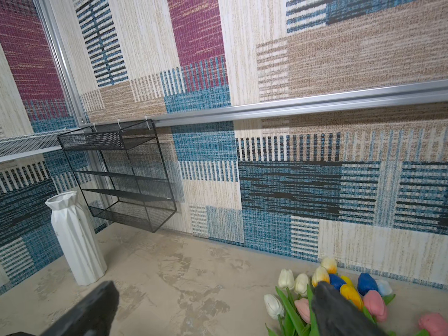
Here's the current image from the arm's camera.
Question: Which way should the gripper move sideways to line up with the cream tulip seen at [275, 308], left or right?
Answer: right

Question: Would the pink tulip seen at [301, 304] have to shift to the right or to the left to be centred horizontally in the shot?
Answer: left

